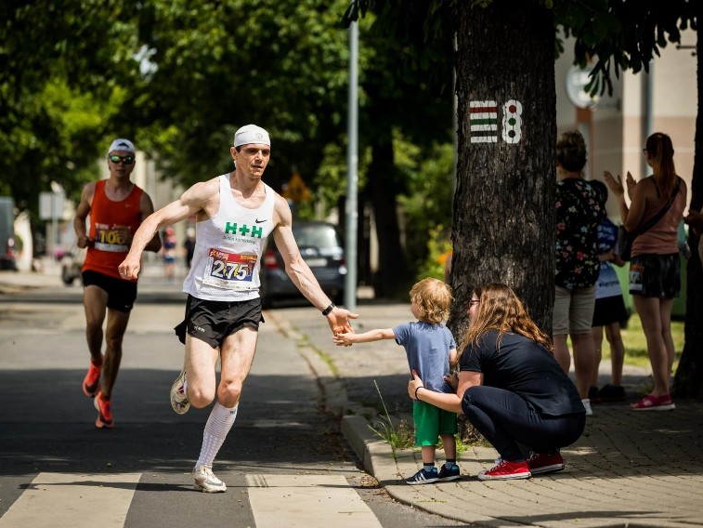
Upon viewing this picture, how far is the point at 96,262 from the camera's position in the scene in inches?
714

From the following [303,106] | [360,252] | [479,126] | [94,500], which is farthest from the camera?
[360,252]

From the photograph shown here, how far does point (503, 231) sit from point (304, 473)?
1903 millimetres

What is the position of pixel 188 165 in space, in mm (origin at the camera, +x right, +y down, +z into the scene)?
(-4785, -2896, 74225)

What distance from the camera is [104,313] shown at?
18.3 meters

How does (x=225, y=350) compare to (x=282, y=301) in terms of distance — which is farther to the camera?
(x=282, y=301)

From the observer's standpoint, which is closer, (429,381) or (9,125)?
(429,381)

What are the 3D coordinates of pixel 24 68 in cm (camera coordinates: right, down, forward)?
(-435, -260, 3376)

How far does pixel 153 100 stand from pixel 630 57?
147 ft

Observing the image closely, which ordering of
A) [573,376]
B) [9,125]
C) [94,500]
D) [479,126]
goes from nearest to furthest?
[94,500] → [479,126] → [573,376] → [9,125]

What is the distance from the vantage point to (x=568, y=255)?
17248 mm

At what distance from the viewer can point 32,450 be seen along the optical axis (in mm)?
15931

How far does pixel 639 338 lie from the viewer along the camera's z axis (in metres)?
31.7

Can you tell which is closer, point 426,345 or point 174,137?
point 426,345

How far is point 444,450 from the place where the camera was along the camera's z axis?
13.9 metres

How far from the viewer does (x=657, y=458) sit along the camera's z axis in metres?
14.1

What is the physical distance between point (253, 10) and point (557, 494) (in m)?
42.9

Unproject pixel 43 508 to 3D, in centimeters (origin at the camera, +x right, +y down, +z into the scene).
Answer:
(-149, 118, 1221)

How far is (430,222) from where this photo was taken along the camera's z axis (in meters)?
67.7

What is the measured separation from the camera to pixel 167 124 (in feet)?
214

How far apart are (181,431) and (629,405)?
10.8 ft

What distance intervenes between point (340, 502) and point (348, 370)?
41.2 ft

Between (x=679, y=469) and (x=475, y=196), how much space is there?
2.48 m
